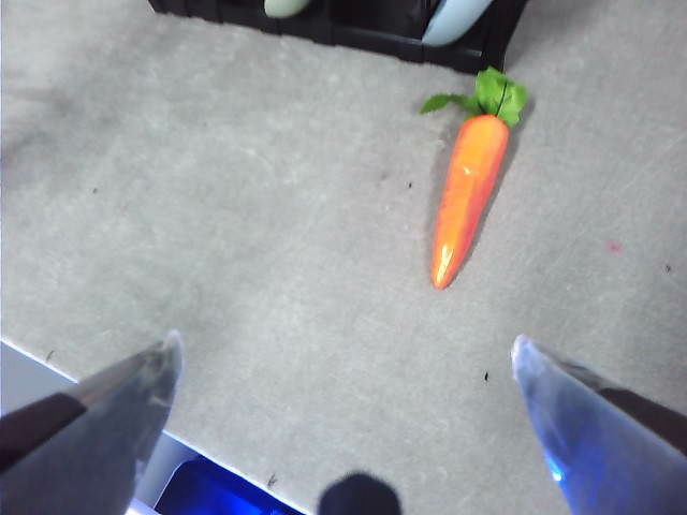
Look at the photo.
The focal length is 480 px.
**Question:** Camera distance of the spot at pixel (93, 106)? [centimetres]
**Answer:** Looks like 51.0 cm.

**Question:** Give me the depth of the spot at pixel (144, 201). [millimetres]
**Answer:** Looks like 445 mm.

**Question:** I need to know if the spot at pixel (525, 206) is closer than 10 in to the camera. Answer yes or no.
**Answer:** No.

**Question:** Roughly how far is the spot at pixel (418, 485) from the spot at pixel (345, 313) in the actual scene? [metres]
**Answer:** About 0.127 m.

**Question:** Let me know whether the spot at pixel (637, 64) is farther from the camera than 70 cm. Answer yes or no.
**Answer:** No.

